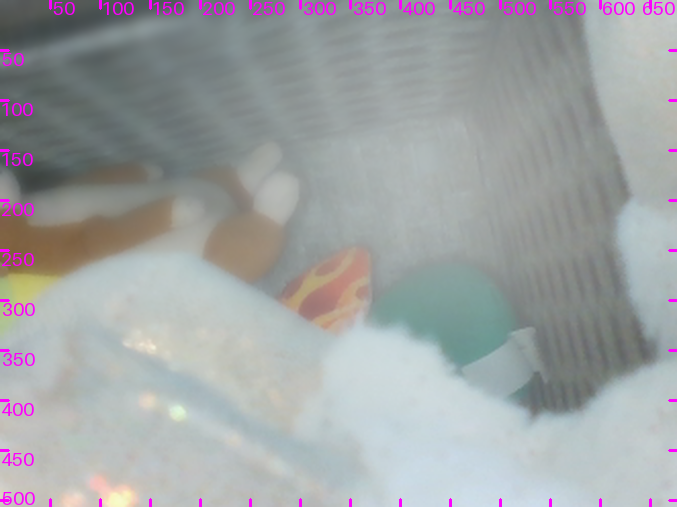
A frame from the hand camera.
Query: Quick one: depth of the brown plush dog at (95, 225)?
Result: I'd estimate 57.3 centimetres.
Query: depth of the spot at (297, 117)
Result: That's 58.5 centimetres.
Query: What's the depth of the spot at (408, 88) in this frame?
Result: Its depth is about 57.6 centimetres.
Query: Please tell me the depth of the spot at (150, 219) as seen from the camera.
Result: I'd estimate 57.5 centimetres.
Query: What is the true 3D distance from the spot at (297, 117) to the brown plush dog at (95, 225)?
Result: approx 10.7 centimetres
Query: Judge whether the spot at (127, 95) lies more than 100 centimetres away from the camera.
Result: no
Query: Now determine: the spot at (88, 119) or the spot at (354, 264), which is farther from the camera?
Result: The spot at (354, 264) sits farther back.
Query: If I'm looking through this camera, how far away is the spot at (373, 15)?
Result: Roughly 45.5 centimetres from the viewpoint.
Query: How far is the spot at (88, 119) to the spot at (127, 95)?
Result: About 3.1 centimetres, straight-line.
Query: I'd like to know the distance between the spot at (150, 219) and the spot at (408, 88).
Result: Best guess: 13.5 centimetres.
